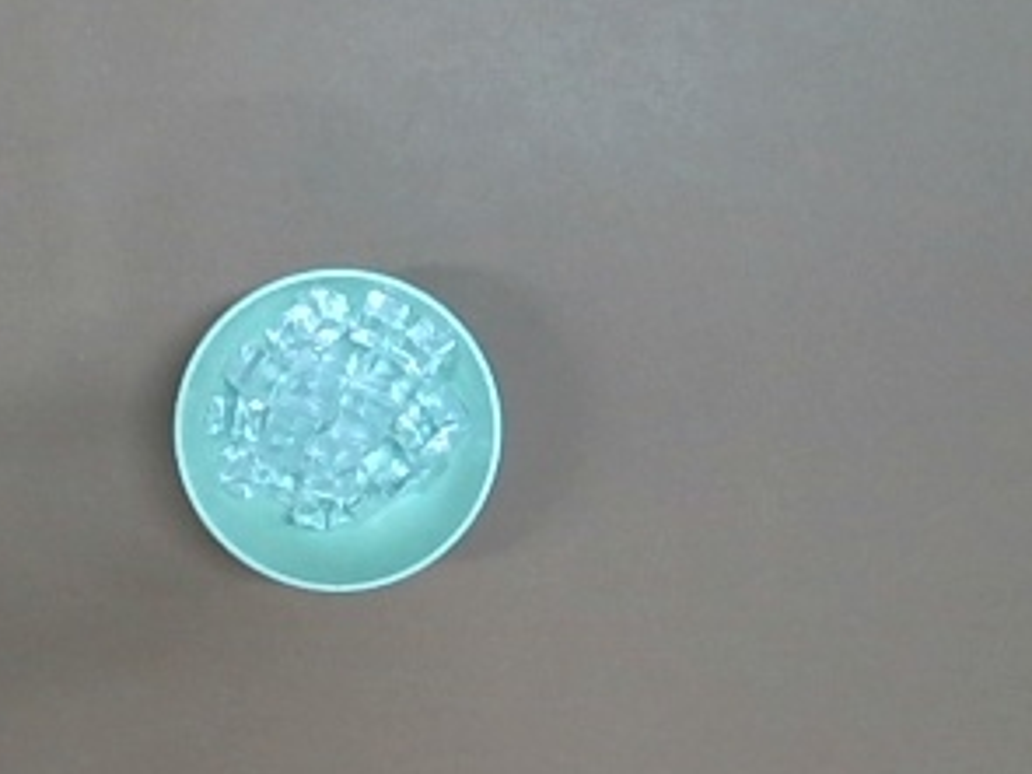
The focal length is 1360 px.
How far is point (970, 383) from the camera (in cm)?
61.0
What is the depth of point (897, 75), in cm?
58.8
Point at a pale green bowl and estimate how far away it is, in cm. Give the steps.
Location: (386, 548)
Edges: (176, 430), (498, 430)
Apparent span = 498 - 176 = 322 px
True span ≈ 13.5 cm
Depth = focal length · true span / apparent span = 1360 · 13.5 / 322 = 57.0 cm
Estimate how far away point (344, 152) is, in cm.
59.3
